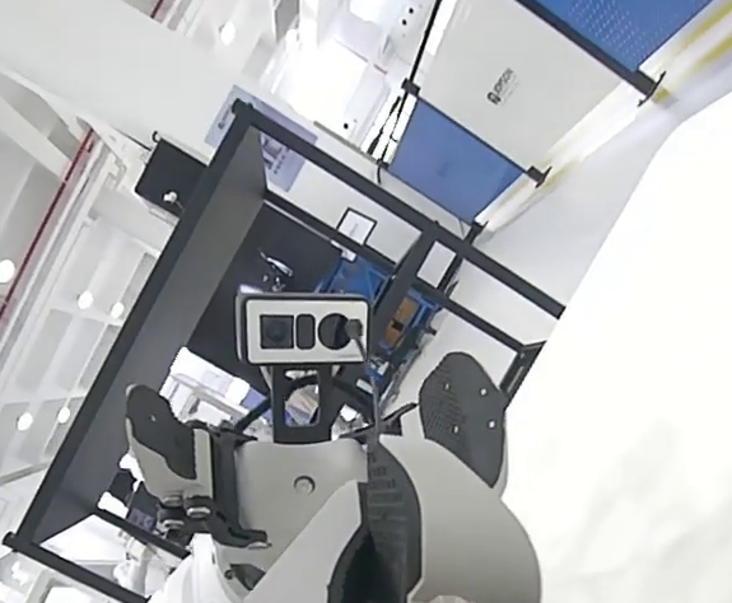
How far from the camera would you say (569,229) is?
229.4 cm

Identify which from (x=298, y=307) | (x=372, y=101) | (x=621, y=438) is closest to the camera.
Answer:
(x=298, y=307)

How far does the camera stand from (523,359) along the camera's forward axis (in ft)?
3.460

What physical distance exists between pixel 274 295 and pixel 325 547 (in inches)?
9.04

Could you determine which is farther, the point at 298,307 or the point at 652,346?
the point at 652,346

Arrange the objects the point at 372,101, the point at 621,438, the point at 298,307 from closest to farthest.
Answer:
the point at 298,307
the point at 621,438
the point at 372,101

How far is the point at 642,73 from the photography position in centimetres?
213.3

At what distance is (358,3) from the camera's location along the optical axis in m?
4.414

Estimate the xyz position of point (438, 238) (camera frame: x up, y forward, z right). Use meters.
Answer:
(0.085, 0.914, 0.097)

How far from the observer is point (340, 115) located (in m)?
4.465

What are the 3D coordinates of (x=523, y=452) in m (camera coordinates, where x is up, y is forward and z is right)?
(-0.126, 0.511, 0.130)

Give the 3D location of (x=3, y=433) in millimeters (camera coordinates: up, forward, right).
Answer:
(-894, 4230, -2490)

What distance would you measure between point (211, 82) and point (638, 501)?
2882 millimetres

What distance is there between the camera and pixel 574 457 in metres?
0.430

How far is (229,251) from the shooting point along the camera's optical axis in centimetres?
107.1

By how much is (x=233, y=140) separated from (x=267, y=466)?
2.364ft

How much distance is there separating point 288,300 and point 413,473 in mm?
228

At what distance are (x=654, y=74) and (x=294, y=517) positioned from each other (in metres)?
2.284

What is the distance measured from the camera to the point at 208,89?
290.0 cm

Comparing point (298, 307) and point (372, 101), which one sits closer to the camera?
point (298, 307)

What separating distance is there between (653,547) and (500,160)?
2629 mm

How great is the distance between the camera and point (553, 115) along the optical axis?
2531mm
